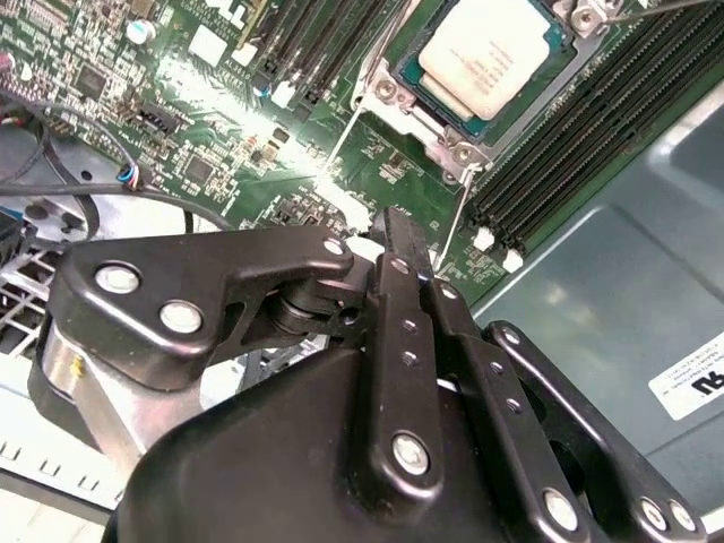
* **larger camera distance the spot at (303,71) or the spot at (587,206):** spot at (587,206)
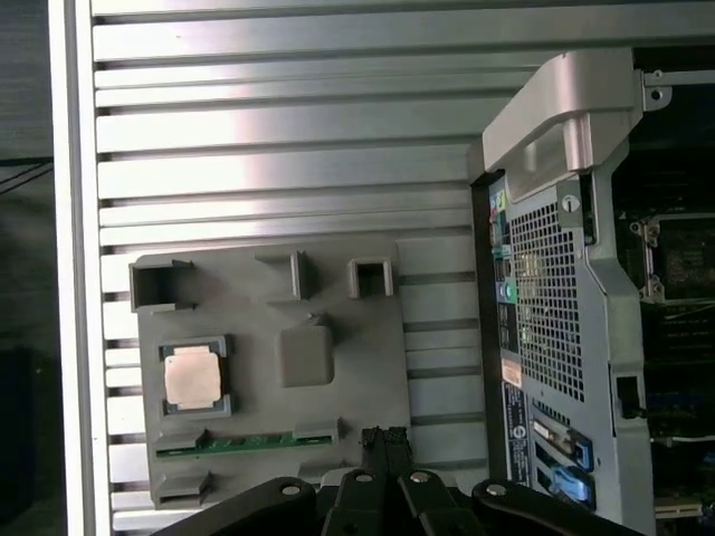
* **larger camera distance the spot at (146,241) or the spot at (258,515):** spot at (146,241)
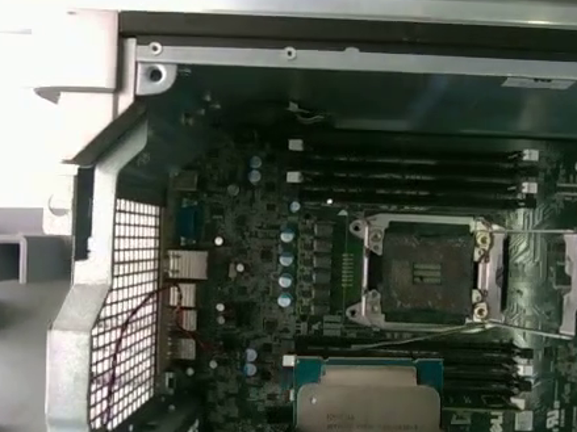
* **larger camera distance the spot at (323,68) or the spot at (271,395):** spot at (271,395)
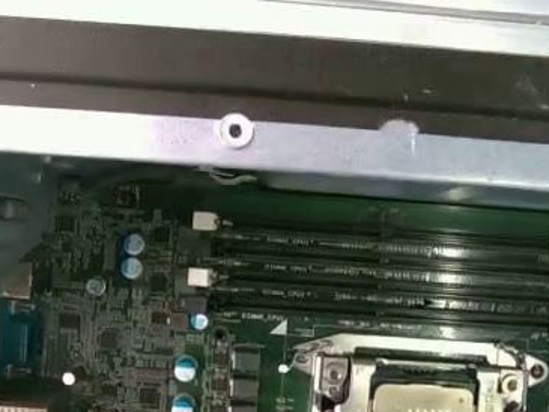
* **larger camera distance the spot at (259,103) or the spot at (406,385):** spot at (406,385)
